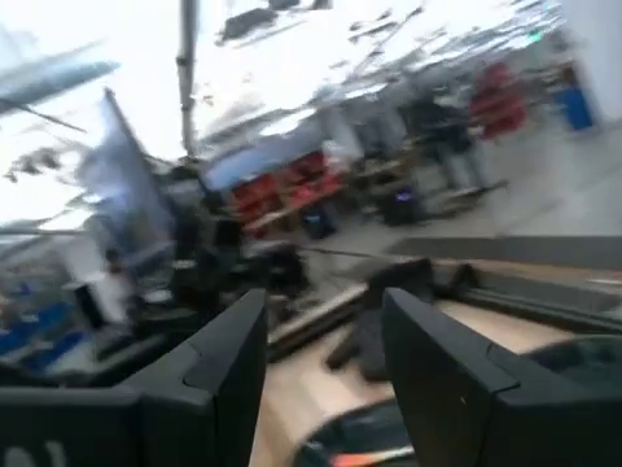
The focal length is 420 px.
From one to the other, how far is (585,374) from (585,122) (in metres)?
5.766

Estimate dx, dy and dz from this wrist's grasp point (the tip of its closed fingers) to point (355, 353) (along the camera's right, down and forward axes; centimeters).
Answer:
(6.5, 16.8, 54.7)

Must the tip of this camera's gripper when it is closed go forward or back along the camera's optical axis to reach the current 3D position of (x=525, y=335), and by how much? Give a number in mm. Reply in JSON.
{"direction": "forward", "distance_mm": 415}

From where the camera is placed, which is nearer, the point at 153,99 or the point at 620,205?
the point at 620,205

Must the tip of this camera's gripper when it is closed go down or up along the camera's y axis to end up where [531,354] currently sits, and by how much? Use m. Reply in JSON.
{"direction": "down", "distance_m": 0.107}

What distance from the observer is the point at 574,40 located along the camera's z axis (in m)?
4.780

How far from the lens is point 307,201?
496.7cm

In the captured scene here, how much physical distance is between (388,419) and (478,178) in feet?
16.182

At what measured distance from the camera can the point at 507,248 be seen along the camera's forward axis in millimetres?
3145

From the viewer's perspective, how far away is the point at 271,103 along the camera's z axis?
190.50 inches

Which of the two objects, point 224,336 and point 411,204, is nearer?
point 224,336

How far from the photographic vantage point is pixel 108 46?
3.908 meters

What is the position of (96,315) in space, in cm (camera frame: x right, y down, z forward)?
(-101.3, 38.8, 189.5)

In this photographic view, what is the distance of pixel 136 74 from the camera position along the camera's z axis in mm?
4081

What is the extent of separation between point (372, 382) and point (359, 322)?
0.563 ft

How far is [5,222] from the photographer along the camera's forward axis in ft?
12.947

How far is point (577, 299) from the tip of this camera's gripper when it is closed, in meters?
0.524

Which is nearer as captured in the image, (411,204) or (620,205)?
(620,205)

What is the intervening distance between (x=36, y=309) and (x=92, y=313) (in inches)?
108.71

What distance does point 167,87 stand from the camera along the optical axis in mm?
4225

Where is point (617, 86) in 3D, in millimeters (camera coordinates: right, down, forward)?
(3345, -1612, 4774)

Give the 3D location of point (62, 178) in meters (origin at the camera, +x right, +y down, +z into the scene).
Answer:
(-2.517, -0.558, 4.048)

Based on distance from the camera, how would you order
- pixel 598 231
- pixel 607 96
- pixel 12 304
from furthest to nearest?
pixel 607 96 → pixel 12 304 → pixel 598 231

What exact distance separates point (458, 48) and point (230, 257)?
513.4 cm

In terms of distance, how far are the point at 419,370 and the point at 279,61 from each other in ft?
16.899

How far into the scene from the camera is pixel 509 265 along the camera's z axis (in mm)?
2851

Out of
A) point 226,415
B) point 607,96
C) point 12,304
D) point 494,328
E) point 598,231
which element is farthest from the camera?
point 607,96
